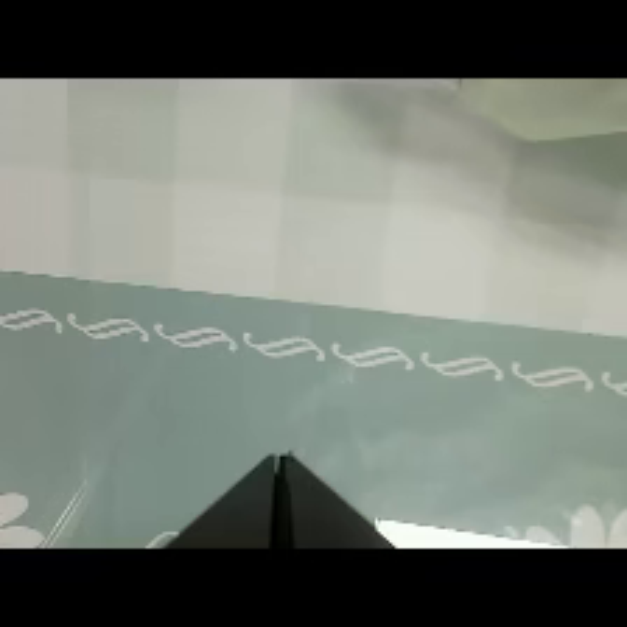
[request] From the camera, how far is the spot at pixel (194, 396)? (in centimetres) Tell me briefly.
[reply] 27.3cm, roughly.
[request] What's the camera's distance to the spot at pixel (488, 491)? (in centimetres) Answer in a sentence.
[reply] It's about 28.0cm away.
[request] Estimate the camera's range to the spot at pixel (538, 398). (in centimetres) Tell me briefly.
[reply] Approximately 26.5cm.
